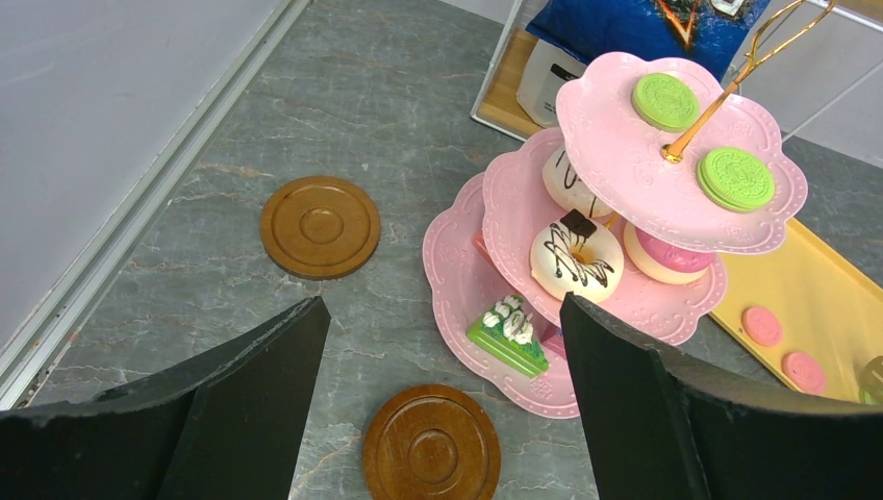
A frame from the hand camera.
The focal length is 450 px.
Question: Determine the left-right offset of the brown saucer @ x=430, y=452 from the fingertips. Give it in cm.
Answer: 1.2 to the left

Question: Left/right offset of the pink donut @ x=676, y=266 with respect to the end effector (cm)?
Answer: 17.1 to the right

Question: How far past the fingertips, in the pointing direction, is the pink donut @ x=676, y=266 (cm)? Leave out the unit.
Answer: 12.2

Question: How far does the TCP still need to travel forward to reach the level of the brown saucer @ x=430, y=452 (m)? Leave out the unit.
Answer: 0.022

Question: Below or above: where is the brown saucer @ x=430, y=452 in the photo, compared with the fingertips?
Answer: below

